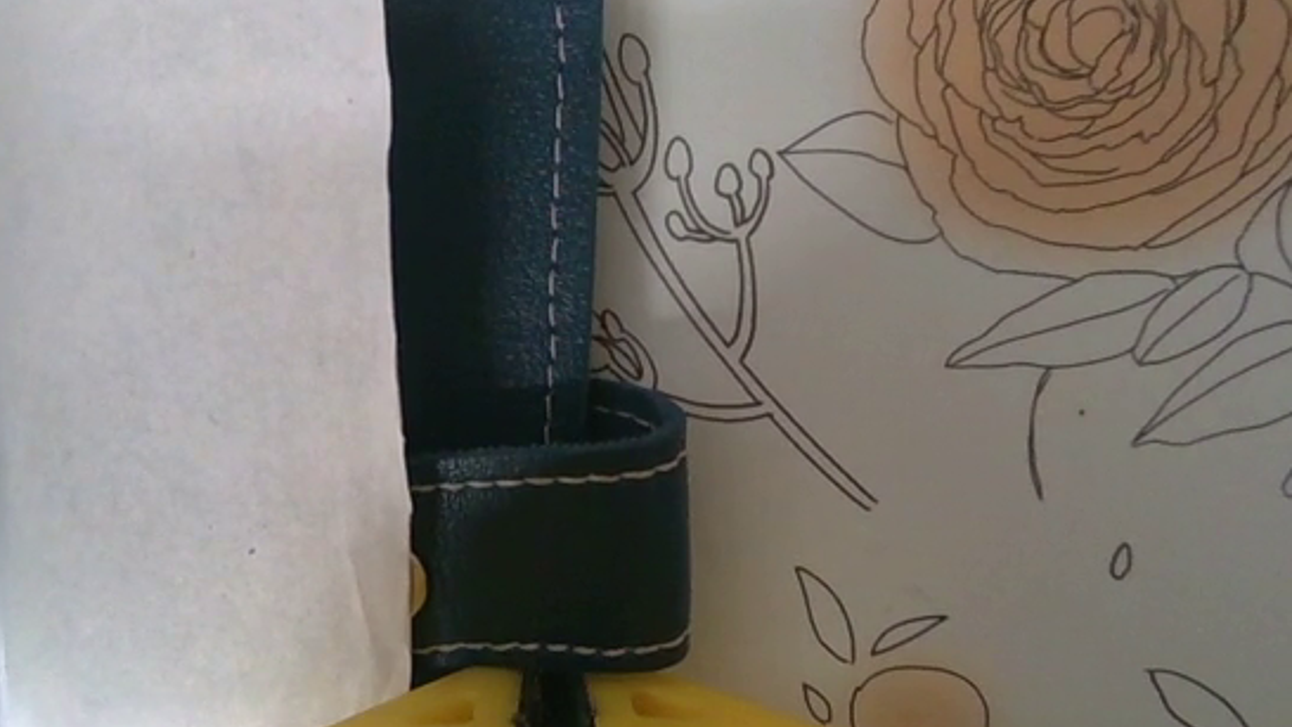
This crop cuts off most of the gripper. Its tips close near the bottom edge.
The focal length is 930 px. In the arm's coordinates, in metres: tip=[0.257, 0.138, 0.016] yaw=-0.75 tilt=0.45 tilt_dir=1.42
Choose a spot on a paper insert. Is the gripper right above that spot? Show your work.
Paper insert: pixel (181, 375)
Going straight down, the gripper lands at: (553, 702)
Error right in the picture ≈ -0.031 m
Error up in the picture ≈ 0.035 m
Picture right, in the arm's axes = (cos(yaw), sin(yaw)) = (cos(-0.75), sin(-0.75)) = (0.732, -0.682)
Picture up, in the arm's axes = (-sin(yaw), cos(yaw)) = (0.682, 0.732)
Move = error right × picture right + error up × picture up = -0.031 × (0.732, -0.682) + 0.035 × (0.682, 0.732) = (0.001, 0.047) m
New position = tip + move = (0.257, 0.138) + (0.001, 0.047) = (0.258, 0.185) m
Distance to move = √(0.001² + 0.047²) = 0.047 m
Lined up (within 0.02 m)? 0.047 ≥ 0.02, so no
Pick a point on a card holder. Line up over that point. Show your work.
Card holder: pixel (488, 162)
Going straight down, the gripper lands at: (553, 702)
Error right in the picture ≈ -0.004 m
Error up in the picture ≈ 0.054 m
Picture right, in the arm's axes = (cos(yaw), sin(yaw)) = (cos(-0.75), sin(-0.75)) = (0.732, -0.682)
Picture up, in the arm's axes = (-sin(yaw), cos(yaw)) = (0.682, 0.732)
Move = error right × picture right + error up × picture up = -0.004 × (0.732, -0.682) + 0.054 × (0.682, 0.732) = (0.034, 0.042) m
New position = tip + move = (0.257, 0.138) + (0.034, 0.042) = (0.291, 0.180) m
Distance to move = √(0.034² + 0.042²) = 0.054 m
Lined up before the move (within 0.02 m)? 0.054 ≥ 0.02, so no
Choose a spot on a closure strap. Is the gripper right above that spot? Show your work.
Closure strap: pixel (547, 552)
Going straight down, the gripper lands at: (553, 702)
Error right in the picture ≈ 0.003 m
Error up in the picture ≈ 0.019 m
Picture right, in the arm's axes = (cos(yaw), sin(yaw)) = (cos(-0.75), sin(-0.75)) = (0.732, -0.682)
Picture up, in the arm's axes = (-sin(yaw), cos(yaw)) = (0.682, 0.732)
Move = error right × picture right + error up × picture up = 0.003 × (0.732, -0.682) + 0.019 × (0.682, 0.732) = (0.015, 0.012) m
New position = tip + move = (0.257, 0.138) + (0.015, 0.012) = (0.272, 0.150) m
Distance to move = √(0.015² + 0.012²) = 0.019 m
Lined up (within 0.02 m)? 0.019 < 0.02, so yes
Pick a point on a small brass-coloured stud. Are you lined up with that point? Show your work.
Small brass-coloured stud: pixel (417, 588)
Going straight down, the gripper lands at: (553, 702)
Error right in the picture ≈ -0.009 m
Error up in the picture ≈ 0.016 m
Picture right, in the arm's axes = (cos(yaw), sin(yaw)) = (cos(-0.75), sin(-0.75)) = (0.732, -0.682)
Picture up, in the arm's axes = (-sin(yaw), cos(yaw)) = (0.682, 0.732)
Move = error right × picture right + error up × picture up = -0.009 × (0.732, -0.682) + 0.016 × (0.682, 0.732) = (0.004, 0.018) m
New position = tip + move = (0.257, 0.138) + (0.004, 0.018) = (0.261, 0.156) m
Distance to move = √(0.004² + 0.018²) = 0.018 m
Lined up (within 0.02 m)? 0.018 < 0.02, so yes
